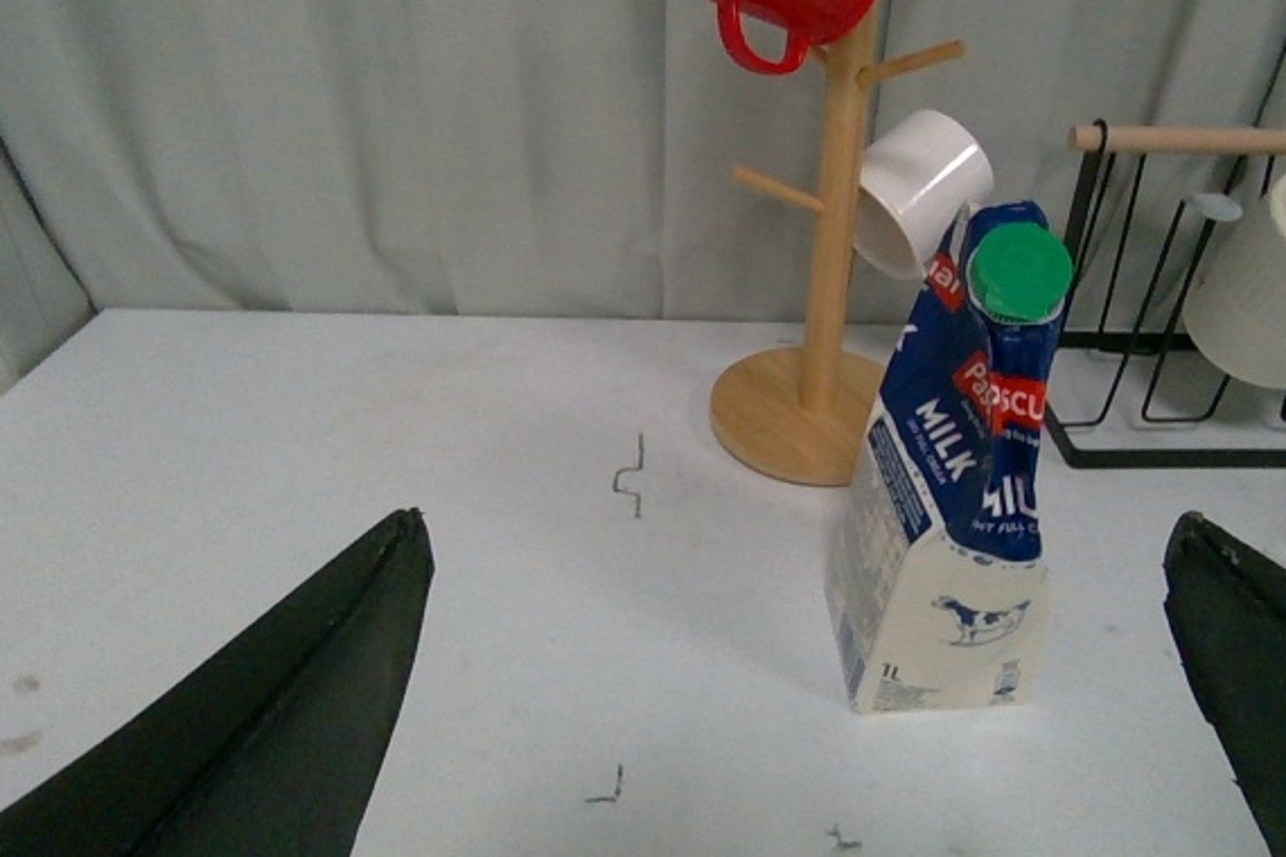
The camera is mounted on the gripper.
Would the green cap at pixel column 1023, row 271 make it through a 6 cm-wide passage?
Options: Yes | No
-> Yes
